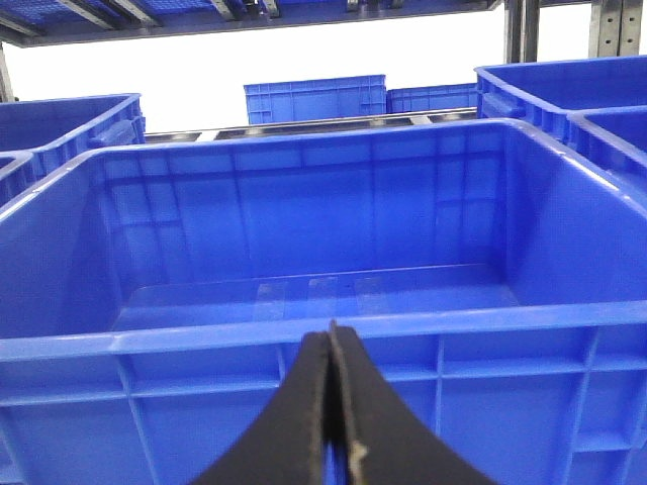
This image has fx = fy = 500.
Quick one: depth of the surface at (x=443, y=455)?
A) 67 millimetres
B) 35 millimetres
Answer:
A
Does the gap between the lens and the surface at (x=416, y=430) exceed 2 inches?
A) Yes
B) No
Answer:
A
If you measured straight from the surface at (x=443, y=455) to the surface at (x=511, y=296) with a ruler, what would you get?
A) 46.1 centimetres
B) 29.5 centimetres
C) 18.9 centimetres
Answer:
A
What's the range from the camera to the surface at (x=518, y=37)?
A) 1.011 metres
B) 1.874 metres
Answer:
B
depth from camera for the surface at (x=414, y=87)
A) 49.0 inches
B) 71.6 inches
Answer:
B
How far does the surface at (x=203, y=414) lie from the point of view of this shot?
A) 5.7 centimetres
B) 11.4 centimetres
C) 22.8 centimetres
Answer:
C
